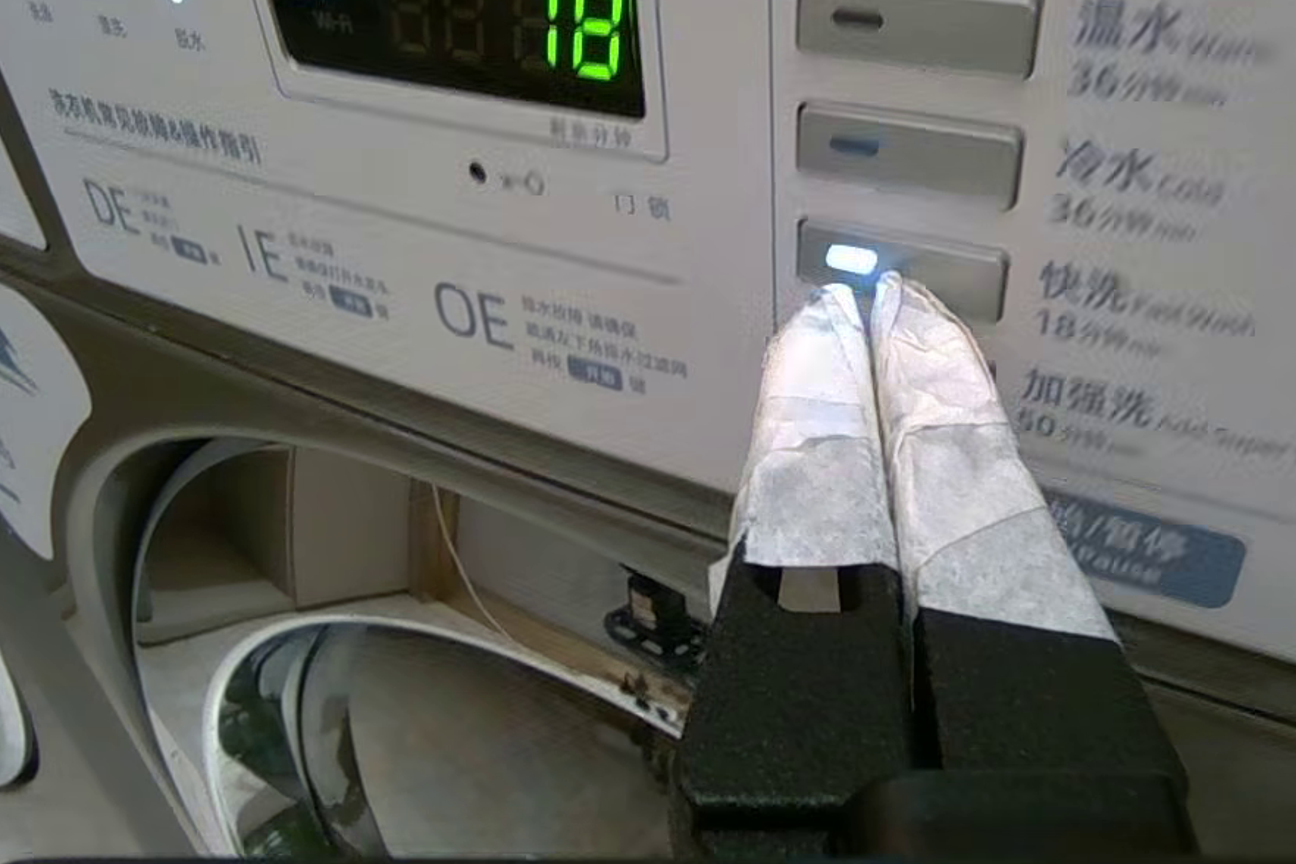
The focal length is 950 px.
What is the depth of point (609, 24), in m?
0.14
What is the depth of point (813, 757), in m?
0.07
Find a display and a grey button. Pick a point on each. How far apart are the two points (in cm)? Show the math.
Display: pixel (462, 5), depth: about 14.4 cm
Grey button: pixel (892, 147), depth: about 12.7 cm
Gap across the image: about 6.9 cm
Depth gap = 14.4 - 12.7 = 1.7 cm
Total distance = sqrt(gap across the image^2 + depth gap^2) = sqrt(6.9^2 + 1.7^2) = 7.1 cm
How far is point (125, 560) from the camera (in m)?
0.35
